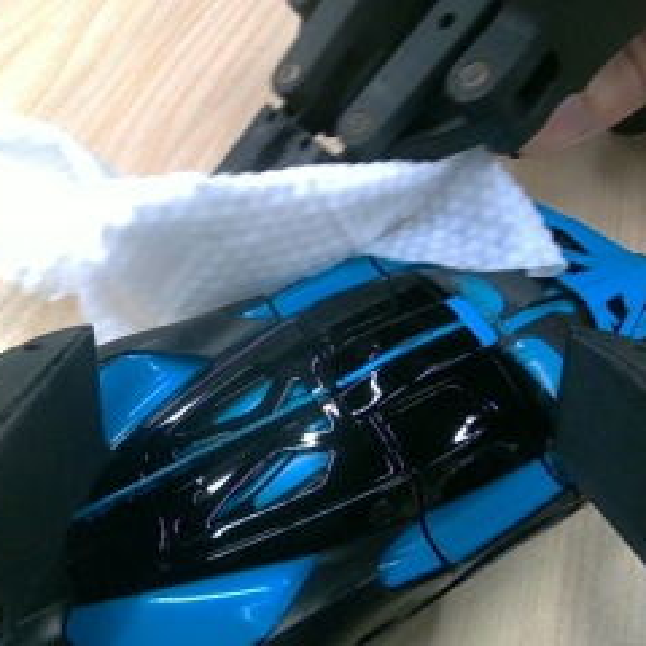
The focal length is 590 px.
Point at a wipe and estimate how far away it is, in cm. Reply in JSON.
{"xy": [165, 246], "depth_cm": 10.8}
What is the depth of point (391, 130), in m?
0.111
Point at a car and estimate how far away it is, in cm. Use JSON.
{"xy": [332, 469], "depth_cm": 9.1}
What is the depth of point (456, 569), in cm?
9.2
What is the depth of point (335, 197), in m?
0.110
